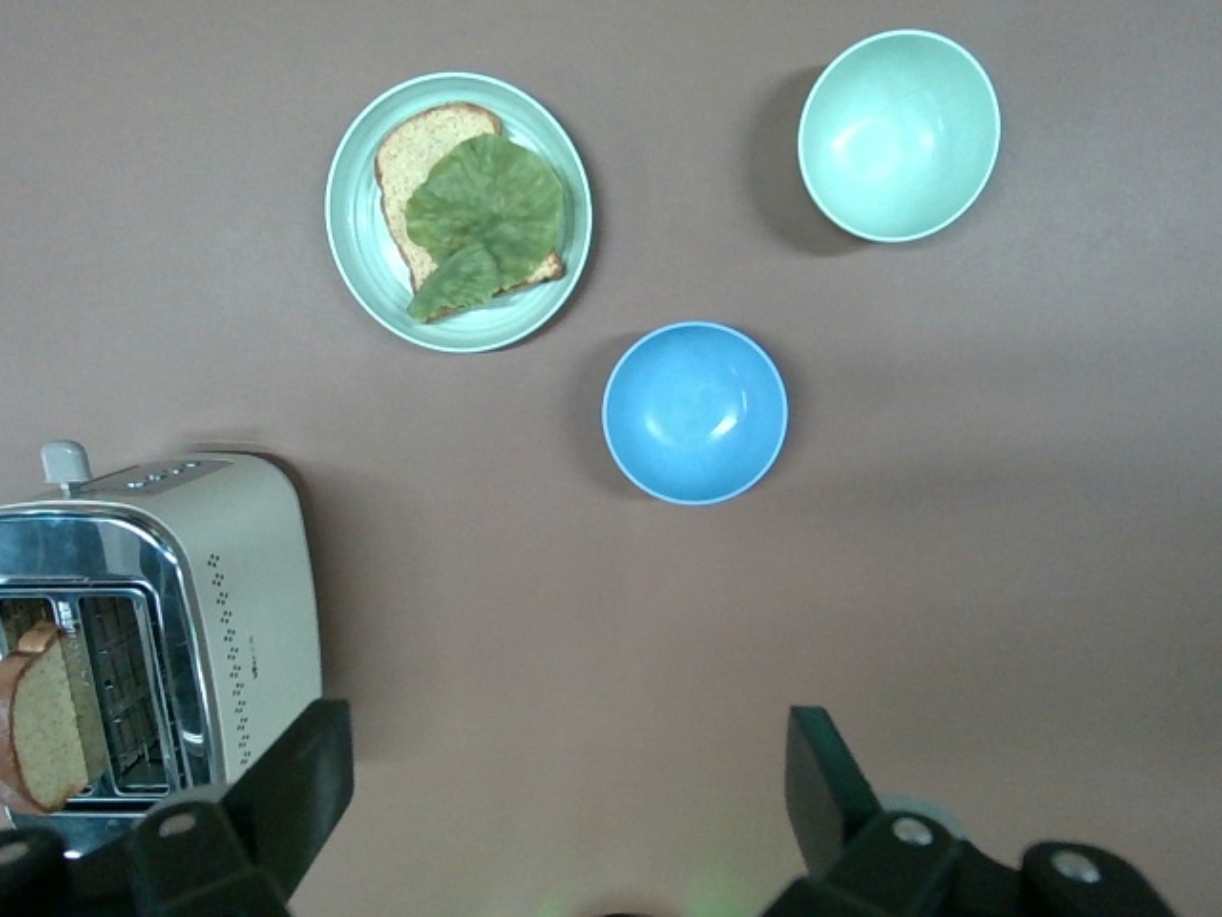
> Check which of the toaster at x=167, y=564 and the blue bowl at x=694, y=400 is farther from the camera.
the blue bowl
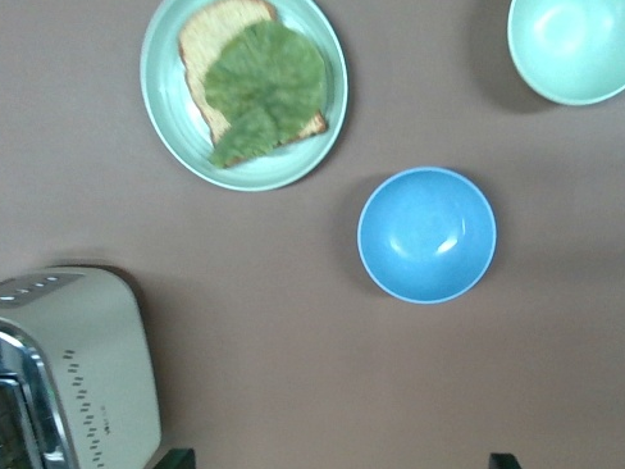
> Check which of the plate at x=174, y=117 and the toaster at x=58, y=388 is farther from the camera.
the plate
